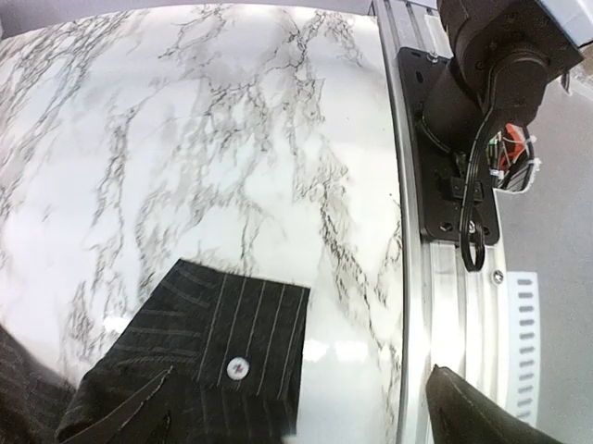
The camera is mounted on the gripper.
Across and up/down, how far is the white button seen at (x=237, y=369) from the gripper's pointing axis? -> left by 1.5 in / down by 2.0 in
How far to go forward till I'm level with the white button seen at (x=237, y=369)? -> 2.0 in
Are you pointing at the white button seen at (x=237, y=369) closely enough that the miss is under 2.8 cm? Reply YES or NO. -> NO
